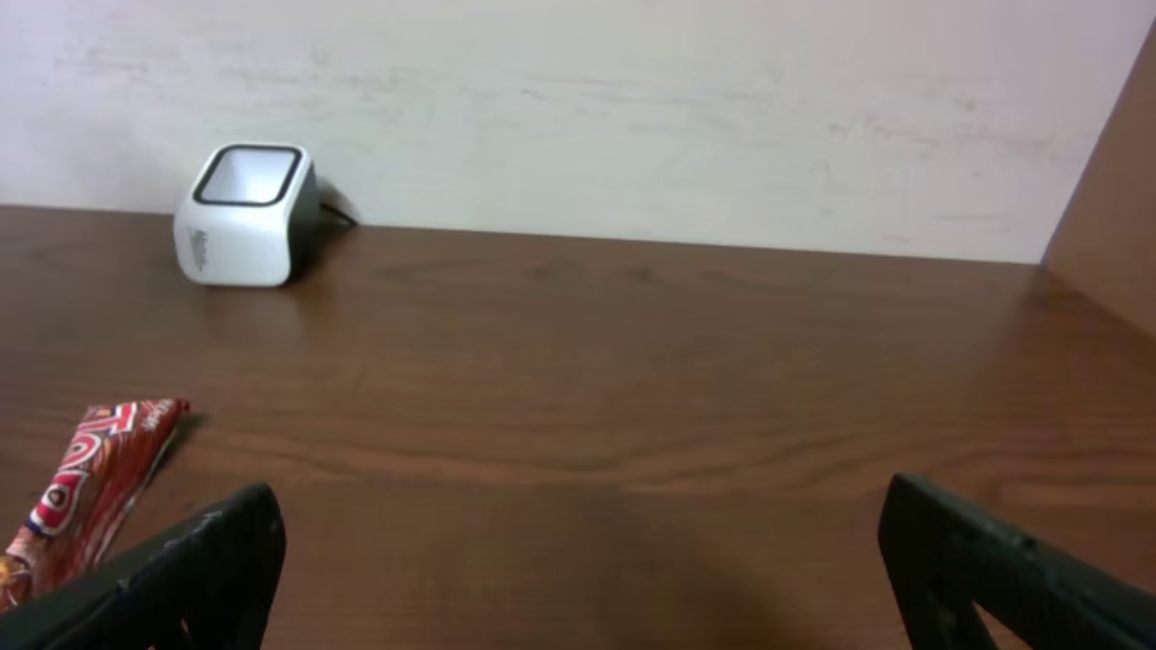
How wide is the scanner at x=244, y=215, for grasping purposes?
about 120 mm

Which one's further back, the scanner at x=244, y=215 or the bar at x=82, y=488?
the scanner

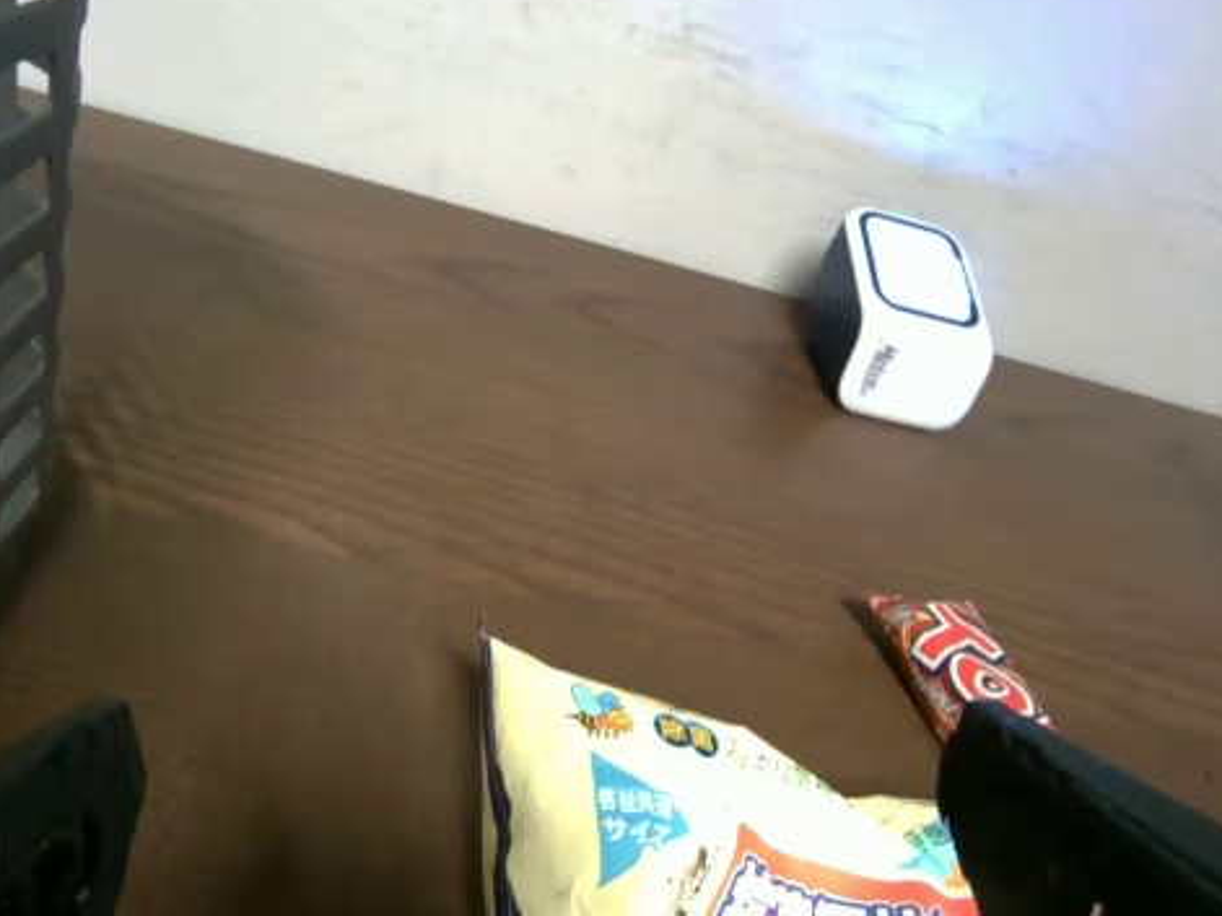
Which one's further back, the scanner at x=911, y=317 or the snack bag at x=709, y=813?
the scanner

